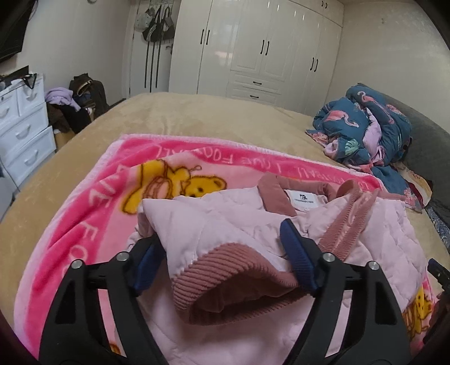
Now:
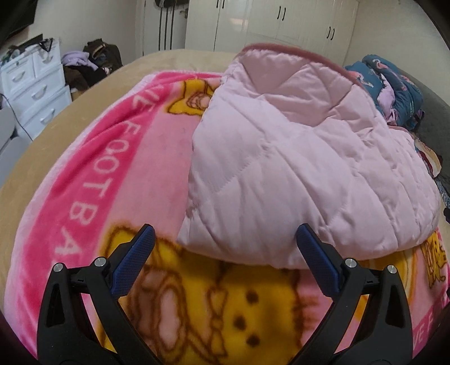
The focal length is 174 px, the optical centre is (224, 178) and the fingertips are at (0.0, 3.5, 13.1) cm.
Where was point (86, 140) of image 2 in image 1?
[51, 242]
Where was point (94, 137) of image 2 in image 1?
[57, 241]
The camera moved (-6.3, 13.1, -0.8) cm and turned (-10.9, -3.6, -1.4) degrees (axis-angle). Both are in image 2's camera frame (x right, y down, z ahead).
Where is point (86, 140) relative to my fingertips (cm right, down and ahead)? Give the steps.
Match in image 1: (51, 242)
Lens distortion: too large to triangulate
Estimated depth ≈ 21.8 cm
Right of the camera ≈ -23.2 cm
Down from the camera ≈ -6.4 cm
From the fingertips = (right, down, depth) - fingertips = (-23.2, -6.4, 21.8) - (0.0, 3.5, 13.1) = (-23.2, -9.9, 8.7) cm
Between the fingers? no
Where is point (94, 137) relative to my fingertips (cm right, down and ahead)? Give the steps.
Match in image 1: (57, 241)
Lens distortion: too large to triangulate
Estimated depth ≈ 22.0 cm
Right of the camera ≈ -21.5 cm
Down from the camera ≈ -6.8 cm
From the fingertips = (right, down, depth) - fingertips = (-21.5, -6.8, 22.0) - (0.0, 3.5, 13.1) = (-21.5, -10.3, 8.9) cm
Between the fingers? no
